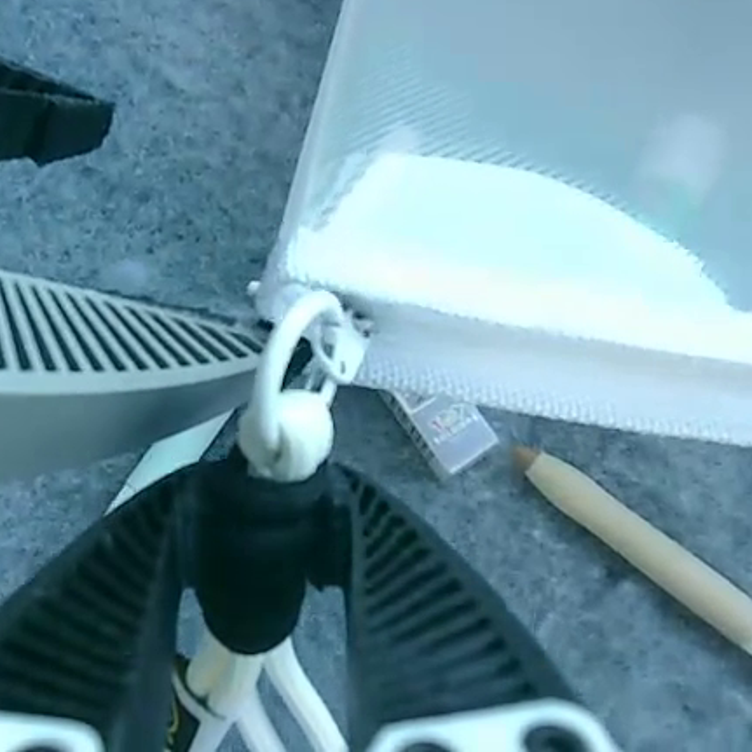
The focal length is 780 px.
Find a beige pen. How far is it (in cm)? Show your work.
Location: (707, 594)
Endpoints: (670, 594), (698, 558)
Apparent size = √((698 − 670)² + (594 − 558)²) = 46 px
True size ≈ 1.1 cm
Depth = focal length × true size / apparent size = 780 × 1.1 / 46 = 18.7 cm
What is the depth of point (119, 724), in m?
0.079
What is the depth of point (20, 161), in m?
0.245
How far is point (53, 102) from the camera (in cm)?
14.6
